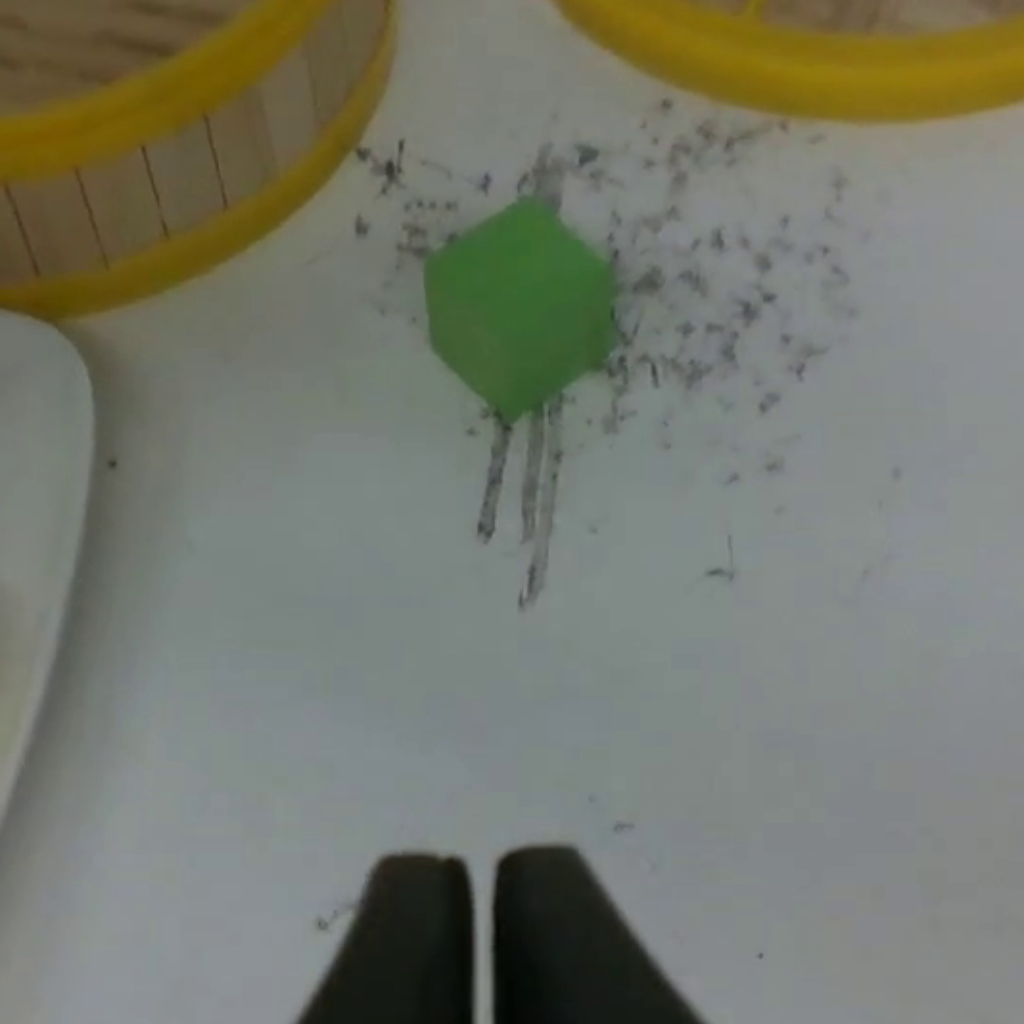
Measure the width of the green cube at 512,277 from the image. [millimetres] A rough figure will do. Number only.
48
